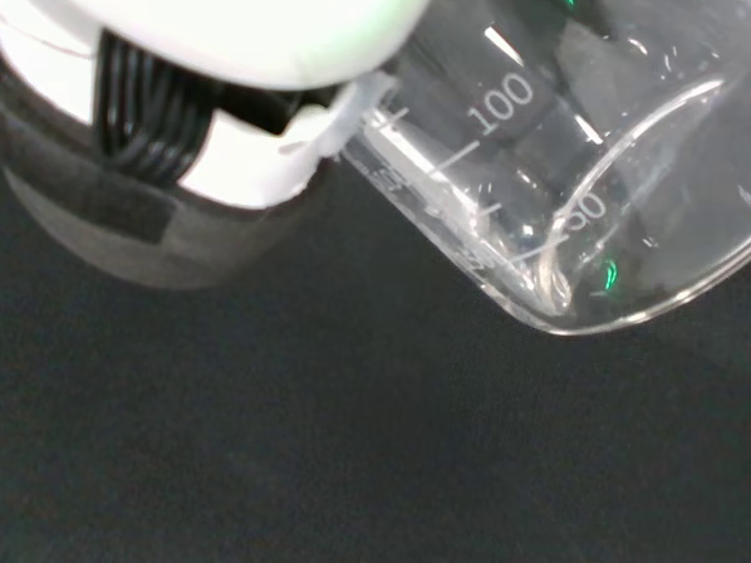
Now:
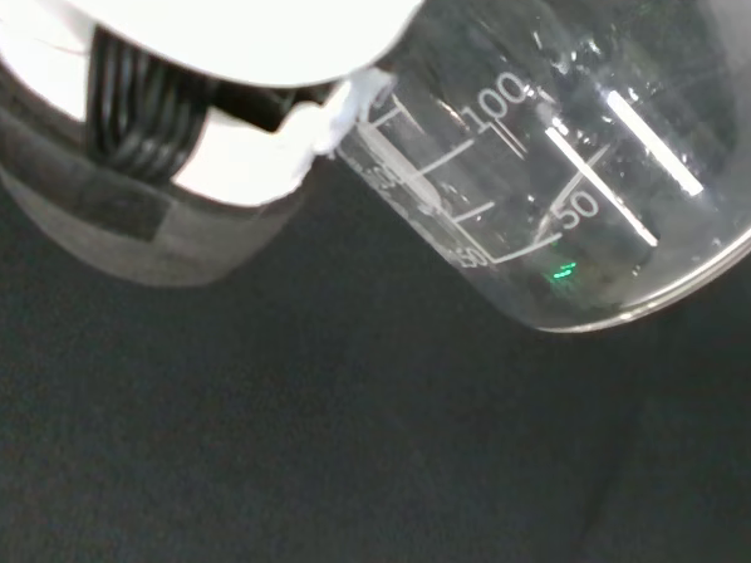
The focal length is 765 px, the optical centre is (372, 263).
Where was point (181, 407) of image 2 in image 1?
[294, 504]
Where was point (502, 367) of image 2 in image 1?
[662, 435]
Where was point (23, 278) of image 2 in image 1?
[128, 379]
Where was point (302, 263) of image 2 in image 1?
[406, 337]
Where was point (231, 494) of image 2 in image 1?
out of view
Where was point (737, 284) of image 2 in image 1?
out of view
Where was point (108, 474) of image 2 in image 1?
out of view
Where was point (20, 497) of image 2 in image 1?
out of view
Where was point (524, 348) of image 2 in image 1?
[685, 411]
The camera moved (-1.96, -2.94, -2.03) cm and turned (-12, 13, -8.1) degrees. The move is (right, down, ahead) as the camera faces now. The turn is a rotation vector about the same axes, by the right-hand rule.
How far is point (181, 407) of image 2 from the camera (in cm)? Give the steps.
In image 1: (294, 504)
Lens distortion: small
Corrected for the turn = (294, 504) rotated by (12, -13, 8.1) degrees = (95, 319)
Disparity in y = 319 - 407 = -88 px
Pixels from centre = 319 - 263 = 56 px
Depth = (focal length × move down - pixels from centre × move ahead) / disparity = (765 × (-2.94) - 56 × (-2.03)) / (-88) = (-2249.1 - (-113.68)) / (-88) = -2135.42 / (-88) = 24.3 cm
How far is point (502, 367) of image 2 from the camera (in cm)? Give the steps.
In image 1: (662, 435)
Lens distortion: small
Corrected for the turn = (662, 435) rotated by (12, -13, 8.1) degrees = (458, 291)
Disparity in y = 291 - 367 = -76 px
Pixels from centre = 291 - 263 = 28 px
Depth = (focal length × move down - pixels from centre × move ahead) / disparity = (765 × (-2.94) - 28 × (-2.03)) / (-76) = (-2249.1 - (-56.84)) / (-76) = -2192.26 / (-76) = 28.8 cm
